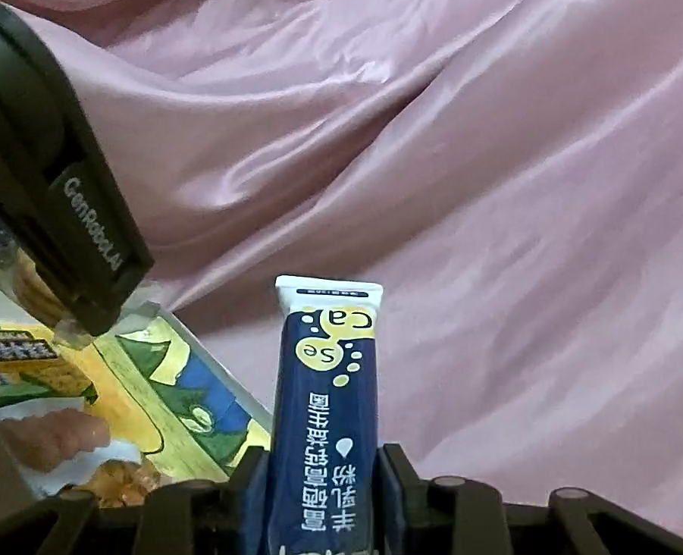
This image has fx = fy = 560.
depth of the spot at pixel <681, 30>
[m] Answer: 0.488 m
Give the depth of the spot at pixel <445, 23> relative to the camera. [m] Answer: 0.500 m
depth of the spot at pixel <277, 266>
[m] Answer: 0.485 m
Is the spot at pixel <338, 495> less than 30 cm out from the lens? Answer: yes
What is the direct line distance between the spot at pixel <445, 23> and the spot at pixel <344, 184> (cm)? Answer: 21.2 cm
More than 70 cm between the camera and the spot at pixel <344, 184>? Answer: no
